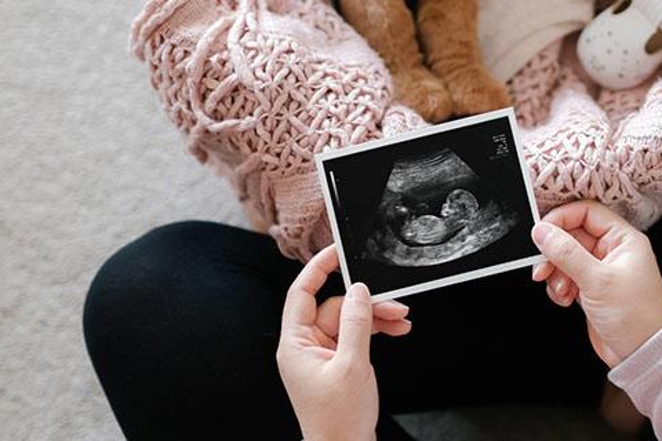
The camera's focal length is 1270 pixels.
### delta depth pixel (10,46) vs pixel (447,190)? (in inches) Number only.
11.5

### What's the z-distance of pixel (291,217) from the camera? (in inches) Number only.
28.2

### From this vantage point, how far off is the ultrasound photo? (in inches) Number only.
27.2

